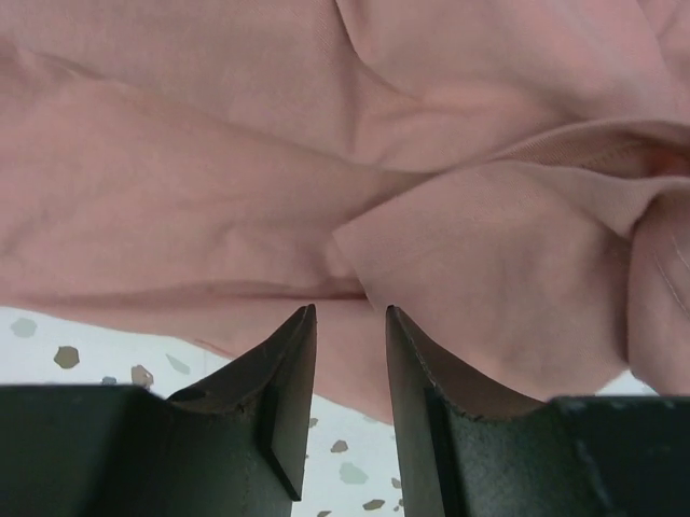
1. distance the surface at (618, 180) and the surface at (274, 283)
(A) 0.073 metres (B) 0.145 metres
B
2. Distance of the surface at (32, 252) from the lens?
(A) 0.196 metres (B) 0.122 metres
A
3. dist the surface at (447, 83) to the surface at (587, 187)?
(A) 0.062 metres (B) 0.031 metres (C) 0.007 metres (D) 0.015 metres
A
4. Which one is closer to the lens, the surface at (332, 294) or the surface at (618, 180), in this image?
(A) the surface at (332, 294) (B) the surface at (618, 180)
B
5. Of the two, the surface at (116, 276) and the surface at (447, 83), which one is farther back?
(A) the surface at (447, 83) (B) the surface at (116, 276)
B
